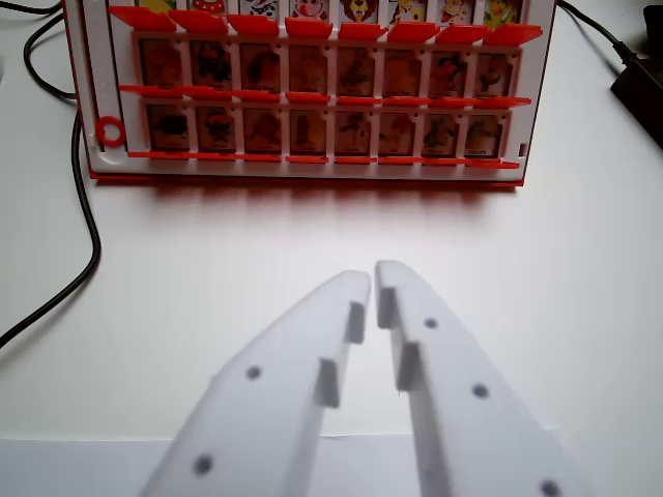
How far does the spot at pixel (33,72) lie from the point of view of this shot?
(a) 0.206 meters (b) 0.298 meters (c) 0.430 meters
b
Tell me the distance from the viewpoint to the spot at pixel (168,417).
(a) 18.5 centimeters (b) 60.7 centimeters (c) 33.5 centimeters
a
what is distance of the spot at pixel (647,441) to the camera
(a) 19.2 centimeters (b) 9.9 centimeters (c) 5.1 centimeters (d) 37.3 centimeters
a
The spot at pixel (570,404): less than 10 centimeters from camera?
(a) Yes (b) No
b
